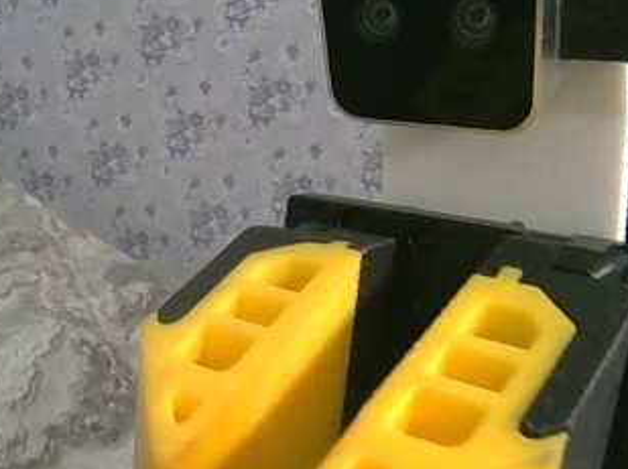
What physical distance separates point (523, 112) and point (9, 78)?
0.722 meters

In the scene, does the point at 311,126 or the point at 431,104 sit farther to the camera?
the point at 311,126

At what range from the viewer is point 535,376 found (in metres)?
0.111

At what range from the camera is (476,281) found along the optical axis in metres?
0.135

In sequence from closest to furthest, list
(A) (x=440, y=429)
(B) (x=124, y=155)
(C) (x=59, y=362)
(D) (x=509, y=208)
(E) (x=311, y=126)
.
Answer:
1. (A) (x=440, y=429)
2. (D) (x=509, y=208)
3. (C) (x=59, y=362)
4. (E) (x=311, y=126)
5. (B) (x=124, y=155)

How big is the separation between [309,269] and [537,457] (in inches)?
2.24

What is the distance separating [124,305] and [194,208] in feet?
0.544

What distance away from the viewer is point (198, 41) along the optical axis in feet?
2.364

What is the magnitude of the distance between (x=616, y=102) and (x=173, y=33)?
62.4 centimetres

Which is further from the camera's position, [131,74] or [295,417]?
[131,74]

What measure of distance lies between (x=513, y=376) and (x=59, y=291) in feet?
1.720

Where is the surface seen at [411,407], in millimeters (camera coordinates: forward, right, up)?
(110, 13, -24)

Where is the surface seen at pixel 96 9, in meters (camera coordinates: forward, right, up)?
(0.737, -0.200, 0.206)

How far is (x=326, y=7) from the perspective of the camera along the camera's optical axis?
15.8cm

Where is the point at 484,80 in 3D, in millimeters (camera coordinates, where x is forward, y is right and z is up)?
(150, 30, 27)

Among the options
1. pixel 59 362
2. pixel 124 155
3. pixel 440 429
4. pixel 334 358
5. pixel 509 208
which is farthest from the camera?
pixel 124 155

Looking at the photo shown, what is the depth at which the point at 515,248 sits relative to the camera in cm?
14.5

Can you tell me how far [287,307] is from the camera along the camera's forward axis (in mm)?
132

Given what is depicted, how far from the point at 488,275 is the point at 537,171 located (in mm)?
31

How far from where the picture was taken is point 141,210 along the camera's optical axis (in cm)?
77.1

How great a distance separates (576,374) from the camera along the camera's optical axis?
0.364 feet

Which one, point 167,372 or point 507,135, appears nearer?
point 167,372

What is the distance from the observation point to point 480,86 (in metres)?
0.151
